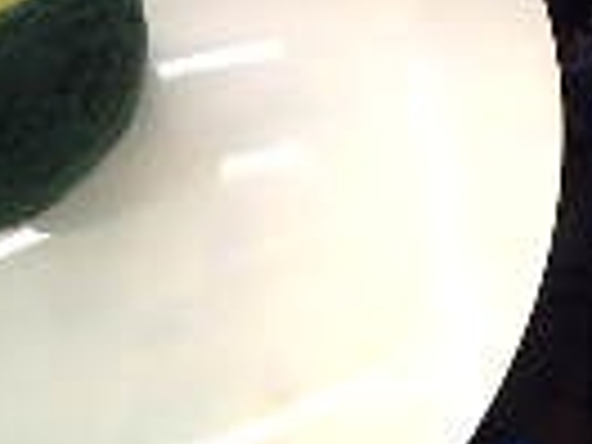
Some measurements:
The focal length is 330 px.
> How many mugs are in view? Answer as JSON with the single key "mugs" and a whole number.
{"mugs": 0}
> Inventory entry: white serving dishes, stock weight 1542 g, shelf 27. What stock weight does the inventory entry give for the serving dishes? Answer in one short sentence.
The stock weight given is 1542 g.
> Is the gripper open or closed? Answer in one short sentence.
I can't tell, because no part of the gripper is in view.
> Tell me the distance from the viewpoint to the spot at (x=181, y=78). [millimetres] A rough figure will do.
188 mm
> From the camera, how far is the point at (x=289, y=325) (millimetres)? A rough figure will do.
196 mm
> Checking: how far is the spot at (x=127, y=105) from my camera right now (millimetres)? A rough figure will do.
142 mm
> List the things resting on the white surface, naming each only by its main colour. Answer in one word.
Green
